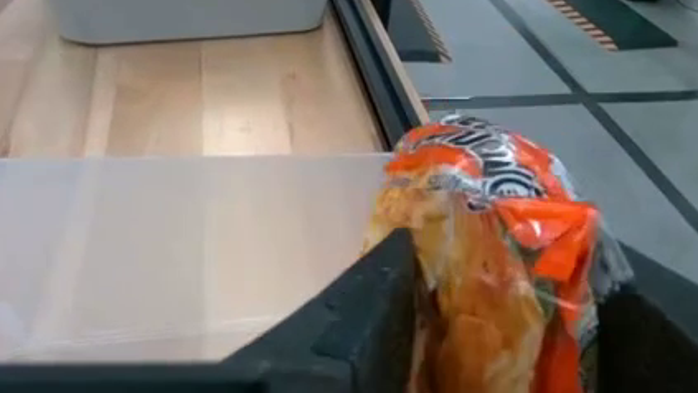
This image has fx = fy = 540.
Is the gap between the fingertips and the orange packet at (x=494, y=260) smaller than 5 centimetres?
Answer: Yes
